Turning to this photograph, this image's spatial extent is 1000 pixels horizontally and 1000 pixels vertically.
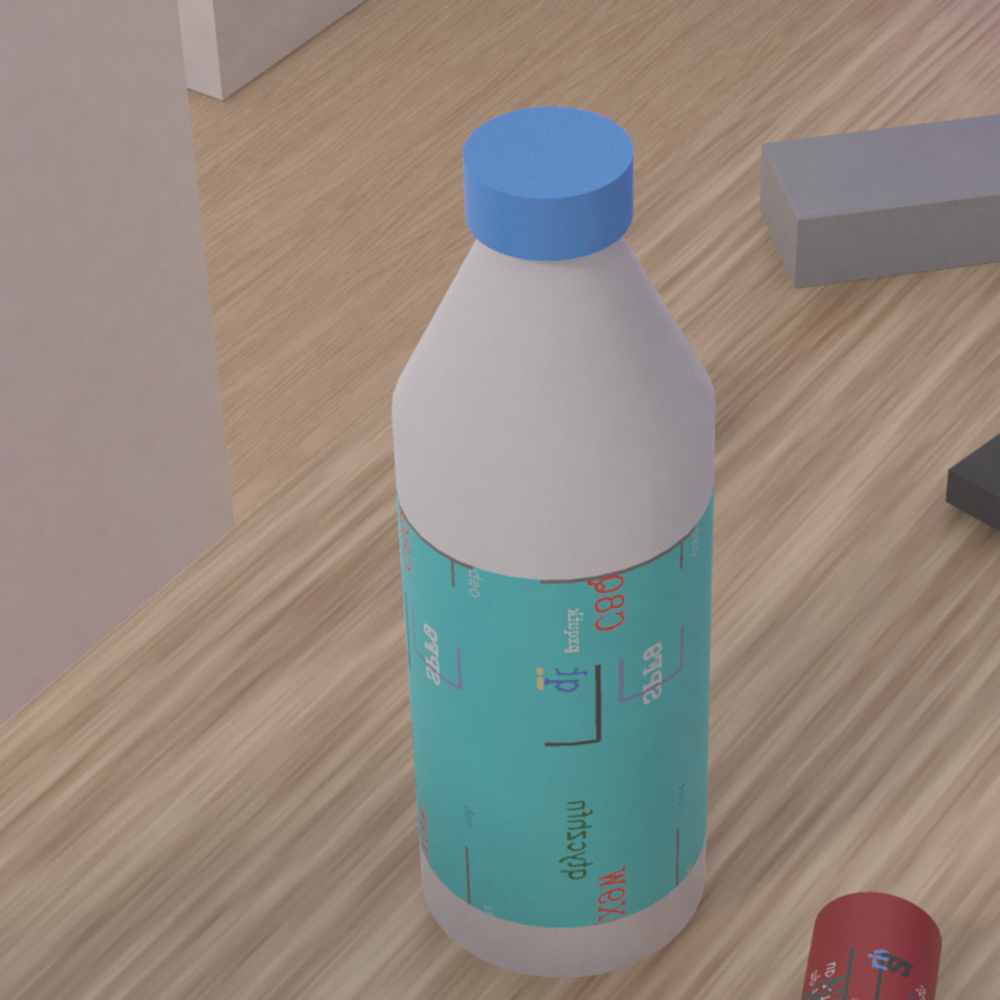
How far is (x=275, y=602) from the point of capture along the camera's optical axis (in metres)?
0.706

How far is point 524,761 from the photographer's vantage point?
574 millimetres

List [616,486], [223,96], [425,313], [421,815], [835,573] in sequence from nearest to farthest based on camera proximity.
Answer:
[616,486] < [421,815] < [835,573] < [425,313] < [223,96]

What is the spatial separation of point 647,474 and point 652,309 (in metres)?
0.030

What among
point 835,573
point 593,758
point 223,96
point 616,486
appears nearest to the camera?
point 616,486

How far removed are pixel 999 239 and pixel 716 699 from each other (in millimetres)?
191

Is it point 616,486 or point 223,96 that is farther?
point 223,96

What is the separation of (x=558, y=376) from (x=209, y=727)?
180 millimetres

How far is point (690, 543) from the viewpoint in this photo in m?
0.556

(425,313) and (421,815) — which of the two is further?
(425,313)

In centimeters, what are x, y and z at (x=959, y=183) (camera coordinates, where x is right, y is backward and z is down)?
(12.3, -79.5, -8.5)

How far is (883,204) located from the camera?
31.05 inches

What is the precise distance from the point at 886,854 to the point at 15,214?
24.76 inches

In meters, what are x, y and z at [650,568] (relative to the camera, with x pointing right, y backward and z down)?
(0.028, -0.549, 0.013)

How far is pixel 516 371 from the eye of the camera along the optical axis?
528 mm

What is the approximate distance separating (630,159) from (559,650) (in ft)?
0.313

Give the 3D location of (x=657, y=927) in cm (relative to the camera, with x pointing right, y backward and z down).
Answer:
(3.2, -61.3, 8.8)

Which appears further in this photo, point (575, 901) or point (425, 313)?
point (425, 313)

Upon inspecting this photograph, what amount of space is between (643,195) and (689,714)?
0.932 feet

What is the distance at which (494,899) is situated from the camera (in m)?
0.602

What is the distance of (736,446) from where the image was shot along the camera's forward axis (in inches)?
29.44

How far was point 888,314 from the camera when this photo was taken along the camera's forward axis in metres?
0.790

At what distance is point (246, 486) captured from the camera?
6.866 feet
